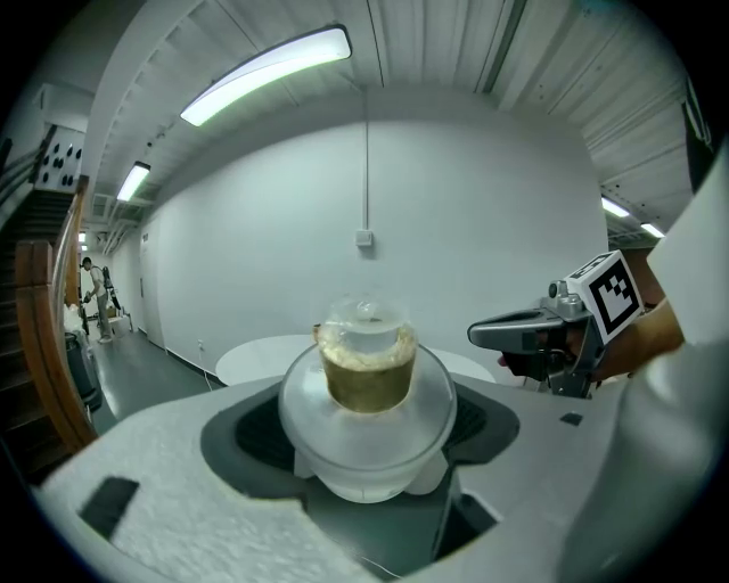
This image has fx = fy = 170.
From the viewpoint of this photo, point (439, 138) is thirty-two inches away.
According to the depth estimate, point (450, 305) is thirty-six inches from the camera.
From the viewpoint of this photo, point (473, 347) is thirty-five inches away.
